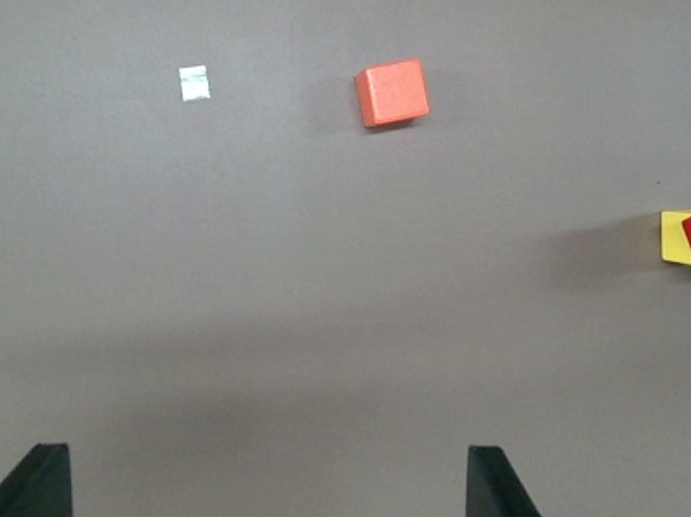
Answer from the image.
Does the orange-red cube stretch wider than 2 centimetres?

yes

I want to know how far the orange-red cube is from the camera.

57.9 centimetres

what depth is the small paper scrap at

61.0 centimetres

